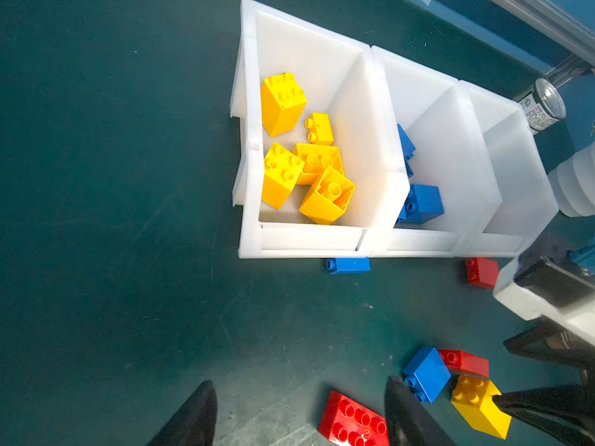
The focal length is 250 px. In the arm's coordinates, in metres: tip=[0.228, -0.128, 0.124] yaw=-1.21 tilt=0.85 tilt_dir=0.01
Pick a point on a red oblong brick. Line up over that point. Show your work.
Red oblong brick: at (354, 423)
Where the gripper would land: (243, 355)
Error right in the picture ≈ 0.085 m
Error up in the picture ≈ -0.048 m
Picture right, in the arm's axes = (cos(yaw), sin(yaw)) = (cos(-1.21), sin(-1.21)) = (0.353, -0.936)
Picture up, in the arm's axes = (-sin(yaw), cos(yaw)) = (0.936, 0.353)
Move = error right * picture right + error up * picture up = 0.085 * (0.353, -0.936) + (-0.048) * (0.936, 0.353) = (-0.015, -0.097) m
Target = tip + move = (0.228, -0.128) + (-0.015, -0.097) = (0.213, -0.225) m
Length of the move = sqrt((-0.015)^2 + (-0.097)^2) = 0.098 m
Lined up to begin with (within 0.02 m)? 0.098 >= 0.02, so no
